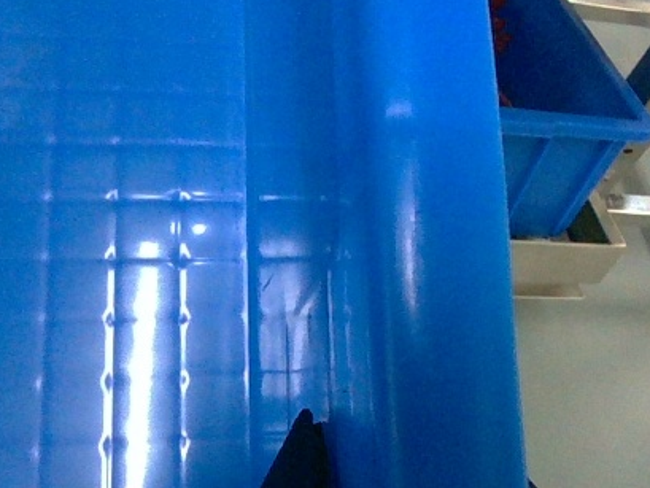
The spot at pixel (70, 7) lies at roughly 244 mm from the camera.
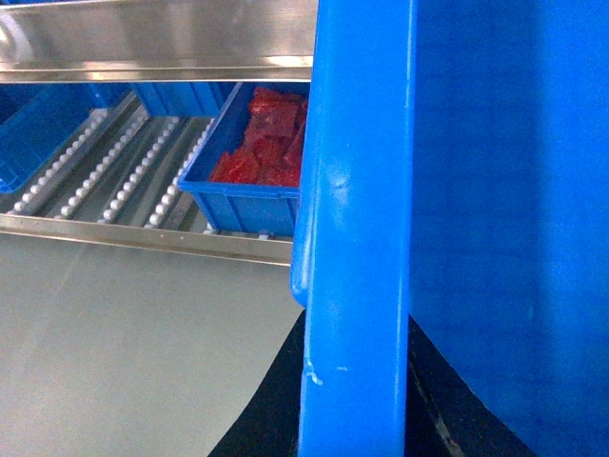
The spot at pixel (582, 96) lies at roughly 219 mm from the camera.
